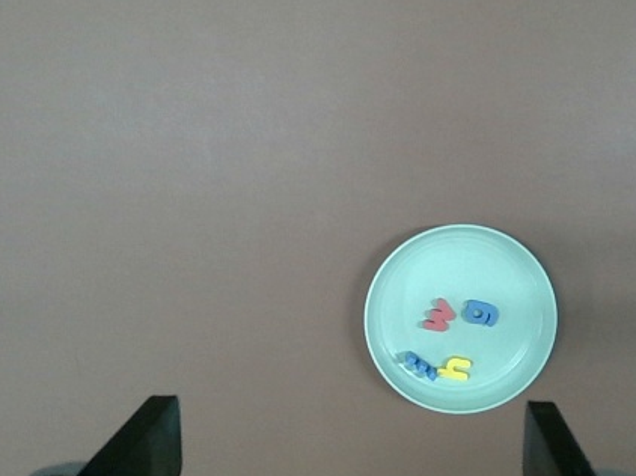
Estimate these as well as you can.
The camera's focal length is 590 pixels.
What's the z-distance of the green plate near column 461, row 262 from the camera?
Roughly 617 mm.
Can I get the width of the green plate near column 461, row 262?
198 mm wide.
